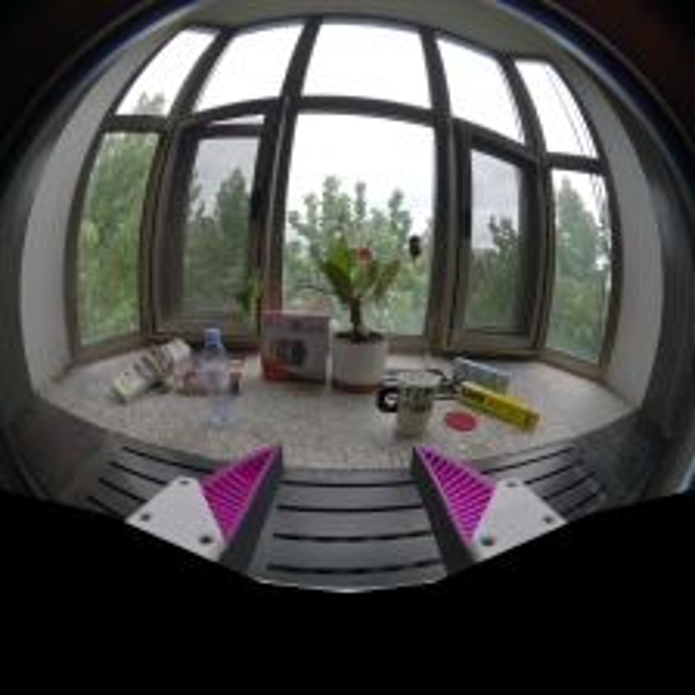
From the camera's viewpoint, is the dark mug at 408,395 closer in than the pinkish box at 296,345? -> Yes
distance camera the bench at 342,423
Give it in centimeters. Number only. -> 61.8
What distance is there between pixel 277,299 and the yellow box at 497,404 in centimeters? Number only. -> 89.7
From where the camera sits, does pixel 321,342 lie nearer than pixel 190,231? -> Yes
